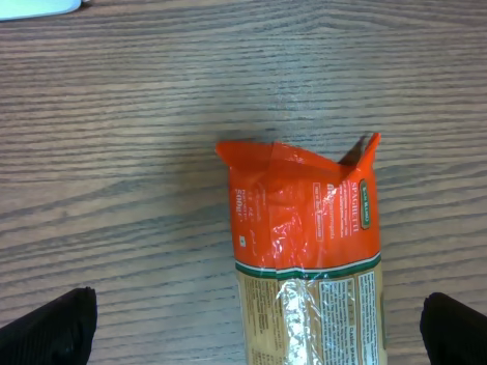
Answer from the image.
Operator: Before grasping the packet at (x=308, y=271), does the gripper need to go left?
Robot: nope
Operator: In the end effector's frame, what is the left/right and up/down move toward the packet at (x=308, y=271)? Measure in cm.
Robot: 2.3 cm right / 3.7 cm down.
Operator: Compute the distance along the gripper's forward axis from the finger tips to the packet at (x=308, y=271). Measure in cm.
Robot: Approximately 6.2 cm.
